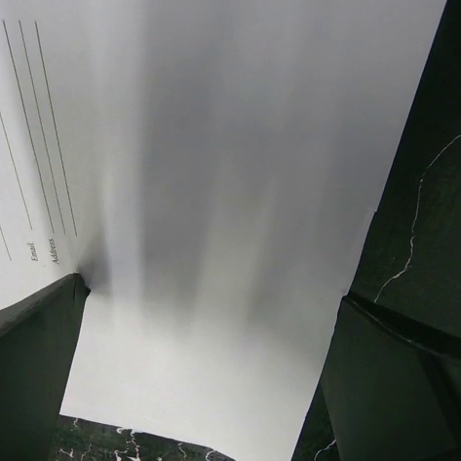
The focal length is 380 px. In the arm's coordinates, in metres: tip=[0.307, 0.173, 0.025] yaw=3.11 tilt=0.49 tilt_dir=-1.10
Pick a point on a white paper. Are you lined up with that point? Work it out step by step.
White paper: pixel (212, 134)
Going straight down, the gripper lands at: (189, 280)
Error right in the image ≈ 0.009 m
Error up in the image ≈ 0.056 m
Image right, in the arm's axes = (cos(yaw), sin(yaw)) = (cos(3.11), sin(3.11)) = (-1.000, 0.032)
Image up, in the arm's axes = (-sin(yaw), cos(yaw)) = (-0.032, -1.000)
Move = error right · image right + error up · image up = 0.009 · (-1.000, 0.032) + 0.056 · (-0.032, -1.000) = (-0.011, -0.056) m
New position = tip + move = (0.307, 0.173) + (-0.011, -0.056) = (0.296, 0.117) m
Distance to move = √((-0.011)² + (-0.056)²) = 0.057 m
Lined up (within 0.02 m)? 0.057 ≥ 0.02, so no
